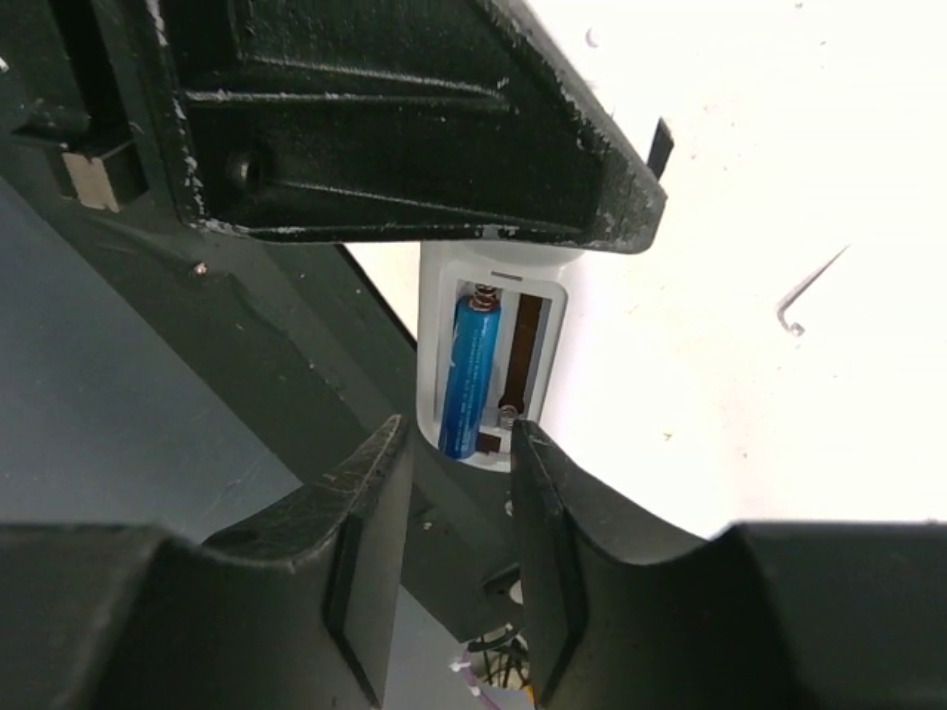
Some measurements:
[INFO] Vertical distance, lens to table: 333 millimeters
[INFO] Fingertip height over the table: 211 millimeters
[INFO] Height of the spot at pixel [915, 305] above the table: 0 millimeters
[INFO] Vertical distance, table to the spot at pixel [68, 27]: 241 millimeters
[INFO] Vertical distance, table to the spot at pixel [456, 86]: 234 millimeters
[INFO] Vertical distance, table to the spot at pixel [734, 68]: 0 millimeters
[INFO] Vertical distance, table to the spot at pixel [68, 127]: 239 millimeters
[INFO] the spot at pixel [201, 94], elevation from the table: 239 millimeters
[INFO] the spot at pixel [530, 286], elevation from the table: 216 millimeters
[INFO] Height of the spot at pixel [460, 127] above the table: 233 millimeters
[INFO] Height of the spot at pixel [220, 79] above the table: 236 millimeters
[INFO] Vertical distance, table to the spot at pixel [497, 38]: 237 millimeters
